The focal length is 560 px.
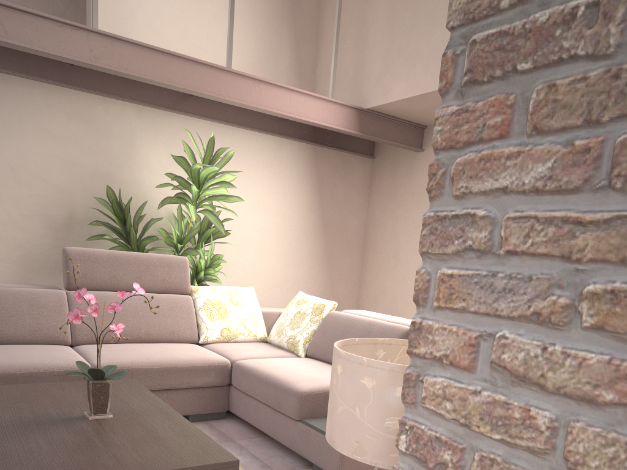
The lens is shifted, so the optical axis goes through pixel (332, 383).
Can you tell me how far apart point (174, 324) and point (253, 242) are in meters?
1.66

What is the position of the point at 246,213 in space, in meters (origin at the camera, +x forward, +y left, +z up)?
(4.90, 0.76, 1.50)

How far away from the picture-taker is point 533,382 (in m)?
0.69

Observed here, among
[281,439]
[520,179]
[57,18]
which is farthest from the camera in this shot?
[57,18]

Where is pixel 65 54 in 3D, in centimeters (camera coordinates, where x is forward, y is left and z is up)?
(329, 158, 195)

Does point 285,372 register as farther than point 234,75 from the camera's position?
No

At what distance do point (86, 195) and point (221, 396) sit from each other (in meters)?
2.06

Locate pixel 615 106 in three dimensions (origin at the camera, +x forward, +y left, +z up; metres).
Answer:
(0.59, -0.30, 0.29)

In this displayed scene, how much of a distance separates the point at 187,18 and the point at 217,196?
5.42 ft

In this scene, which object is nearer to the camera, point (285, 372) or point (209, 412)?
point (285, 372)

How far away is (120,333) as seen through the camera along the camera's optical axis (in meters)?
3.43

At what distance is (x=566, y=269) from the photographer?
2.15ft

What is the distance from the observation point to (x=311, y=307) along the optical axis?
3.73 metres

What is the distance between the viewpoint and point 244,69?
4.70 meters

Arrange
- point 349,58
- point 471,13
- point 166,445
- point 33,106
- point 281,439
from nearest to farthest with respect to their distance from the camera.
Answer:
point 471,13 < point 166,445 < point 281,439 < point 33,106 < point 349,58

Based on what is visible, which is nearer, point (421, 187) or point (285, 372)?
point (285, 372)

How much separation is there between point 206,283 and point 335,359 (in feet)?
11.6

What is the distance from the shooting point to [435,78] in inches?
153

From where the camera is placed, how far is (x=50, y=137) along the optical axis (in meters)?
3.94

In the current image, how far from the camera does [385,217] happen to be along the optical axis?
5.41m

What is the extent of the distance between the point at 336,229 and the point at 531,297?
499cm

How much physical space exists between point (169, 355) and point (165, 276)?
2.46 ft

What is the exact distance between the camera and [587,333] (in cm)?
64
